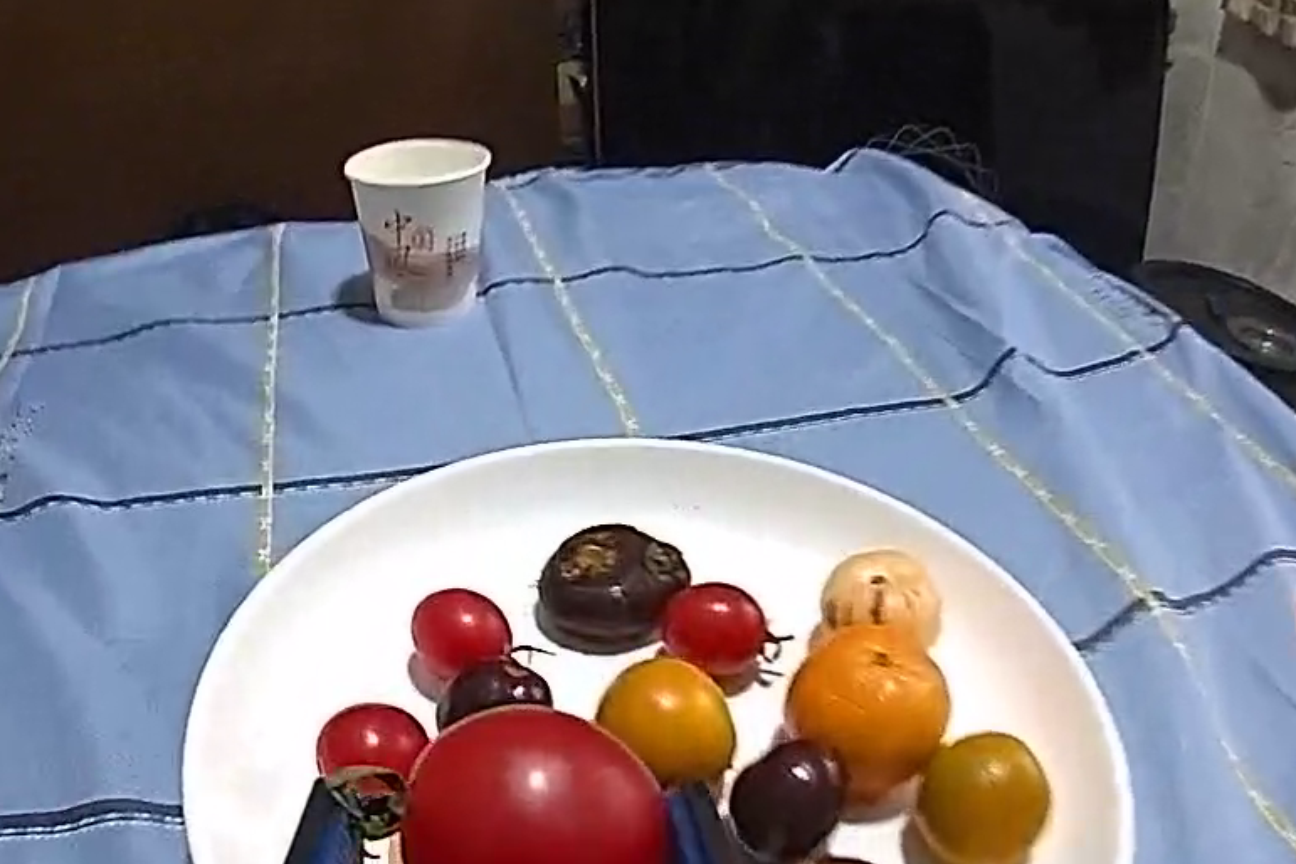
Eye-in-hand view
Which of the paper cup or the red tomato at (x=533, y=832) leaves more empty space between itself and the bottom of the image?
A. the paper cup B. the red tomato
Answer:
A
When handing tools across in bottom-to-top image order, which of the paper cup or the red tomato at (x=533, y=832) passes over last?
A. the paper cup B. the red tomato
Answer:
A
